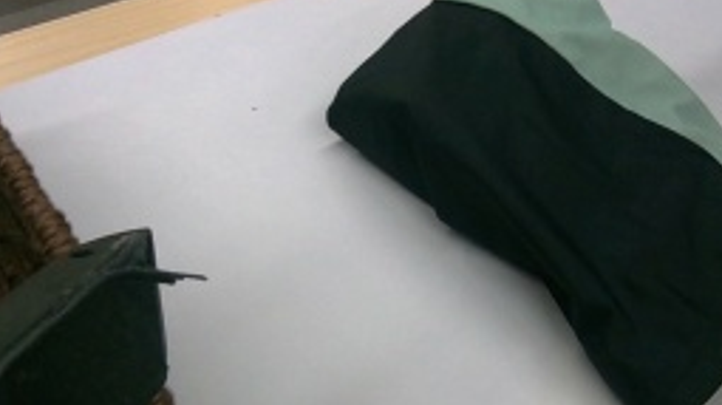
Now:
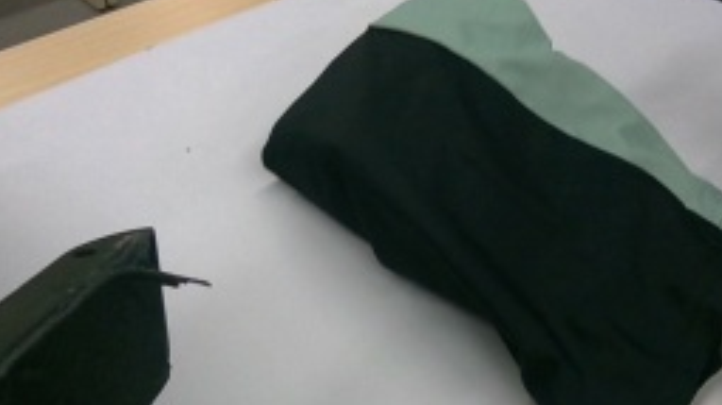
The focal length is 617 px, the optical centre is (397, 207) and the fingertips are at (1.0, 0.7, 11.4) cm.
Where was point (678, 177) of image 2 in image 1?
out of view
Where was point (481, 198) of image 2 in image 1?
[541, 158]
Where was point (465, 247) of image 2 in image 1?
[526, 202]
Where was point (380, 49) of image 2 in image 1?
[446, 19]
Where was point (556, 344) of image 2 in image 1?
[609, 295]
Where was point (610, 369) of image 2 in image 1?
[661, 322]
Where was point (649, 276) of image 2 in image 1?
[701, 241]
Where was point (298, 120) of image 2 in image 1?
[366, 80]
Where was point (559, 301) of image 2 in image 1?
[613, 257]
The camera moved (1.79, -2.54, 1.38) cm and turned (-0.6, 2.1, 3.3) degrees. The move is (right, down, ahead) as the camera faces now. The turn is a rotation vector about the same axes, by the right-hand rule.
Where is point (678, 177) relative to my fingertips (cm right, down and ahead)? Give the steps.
In image 1: out of view, so can't triangulate
Depth by eye ≈ 31.4 cm
Right of the camera = (x - centre x) · depth / focal length = (678 - 397) · 31.4 / 617 = 14.3 cm
Down from the camera = (y - centre y) · depth / focal length = (177 - 207) · 31.4 / 617 = -1.5 cm
From the fingertips = (right, down, depth) - fingertips = (14.3, -1.5, 31.4) - (1.0, 0.7, 11.4) = (13.3, -2.2, 20.0) cm
Would the fingertips close on that exact spot? no
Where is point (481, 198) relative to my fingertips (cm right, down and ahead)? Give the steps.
In image 1: (541, 158)
Lens distortion: small
Without the rotation = (541, 158) rotated by (0.6, -2.1, -3.3) degrees = (514, 144)
Shift in y = 144 - 198 = -54 px
Pixels from centre = 144 - 207 = -63 px
Depth = (focal length · move down - pixels from centre · move ahead) / shift = (617 · (-2.54) - (-63) · 1.38) / (-54) = (-1567.18 - (-86.94)) / (-54) = -1480.24 / (-54) = 27.4 cm
Right of the camera = (x - centre x) · depth / focal length = (481 - 397) · 27.4 / 617 = 3.7 cm
Down from the camera = (y - centre y) · depth / focal length = (198 - 207) · 27.4 / 617 = -0.4 cm
From the fingertips = (right, down, depth) - fingertips = (3.7, -0.4, 27.4) - (1.0, 0.7, 11.4) = (2.7, -1.1, 16.0) cm
Would the fingertips close on that exact spot? no
